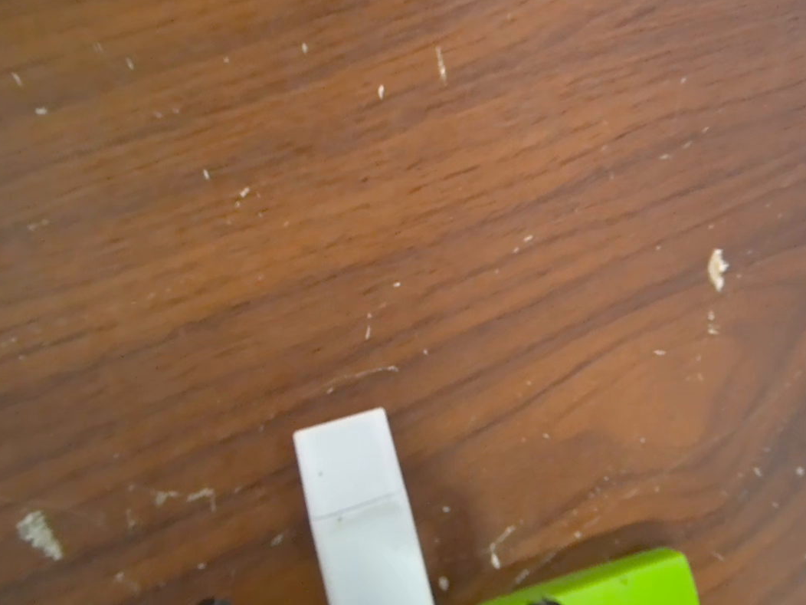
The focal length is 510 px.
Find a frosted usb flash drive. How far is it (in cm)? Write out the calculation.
Pixel: (379, 597)
Opposite edges: (324, 585), (424, 562)
Span in the image = √((424 - 324)² + (585 - 562)²) = 103 px
Real span ≈ 1.9 cm
Distance from the camera = focal length · real span / span in the image = 510 · 1.9 / 103 = 9.4 cm
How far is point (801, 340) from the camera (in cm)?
14.2
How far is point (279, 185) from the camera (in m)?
0.112
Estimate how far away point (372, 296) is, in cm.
11.4
